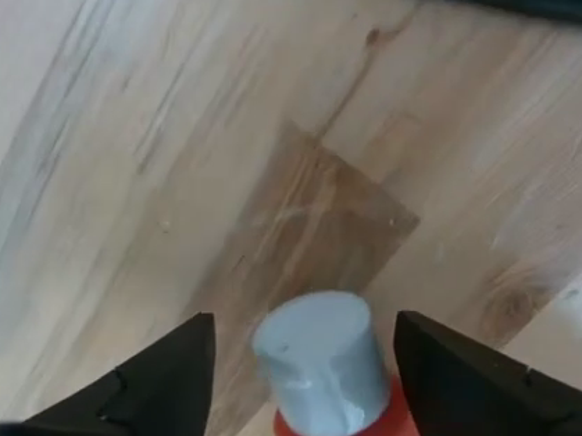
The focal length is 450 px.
how far should the hand go to the side and up or down to be in front of the paint bottle
Answer:
0.006 m to the right and 0.014 m down, roughly.
Are my fingertips within 0.03 m of the white cap? Return a boolean.
Answer:
true
